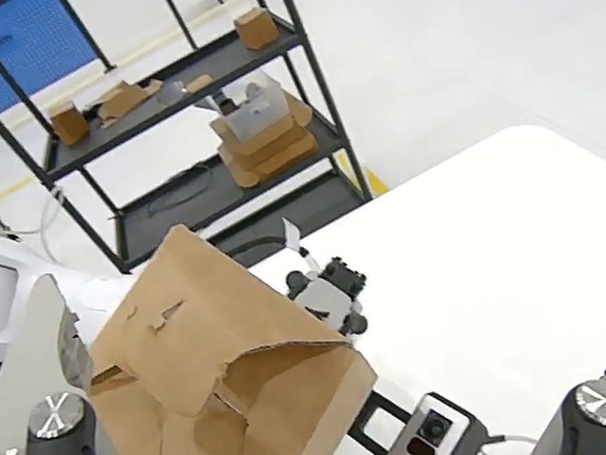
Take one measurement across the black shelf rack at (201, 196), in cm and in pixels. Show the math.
Physical span ≈ 80.9 cm
Edges: (37, 178), (300, 21)
Span in the image = √((300 - 37)² + (178 - 21)²) = 306 px
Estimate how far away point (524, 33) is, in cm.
227.2
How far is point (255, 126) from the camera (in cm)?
151.0
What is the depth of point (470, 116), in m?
1.988
